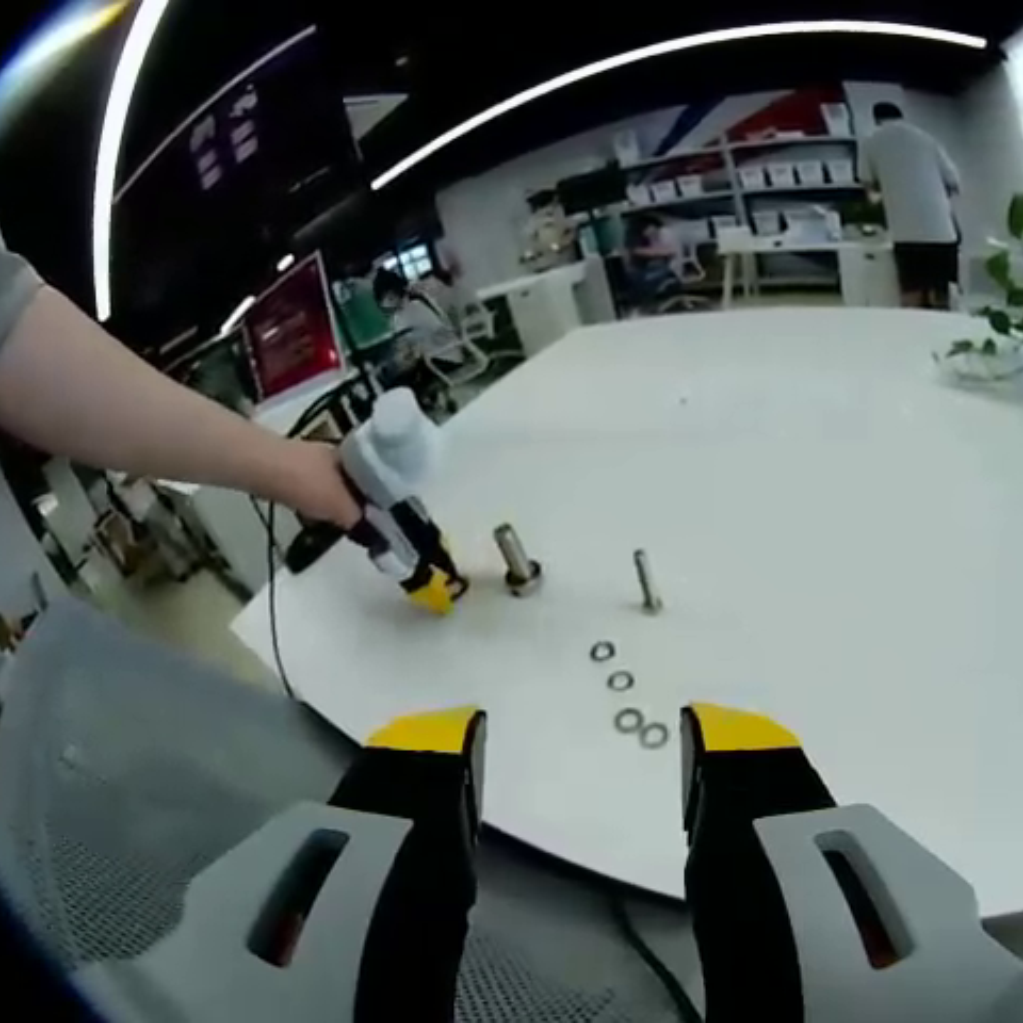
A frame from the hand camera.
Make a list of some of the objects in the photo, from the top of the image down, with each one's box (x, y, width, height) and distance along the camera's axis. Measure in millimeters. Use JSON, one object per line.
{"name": "green potted plant", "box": [840, 196, 47, 38], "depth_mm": 2066}
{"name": "red display board", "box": [243, 256, 98, 145], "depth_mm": 721}
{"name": "metal bolt", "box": [494, 524, 47, 73], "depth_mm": 391}
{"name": "metal washer", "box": [614, 708, 32, 27], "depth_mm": 270}

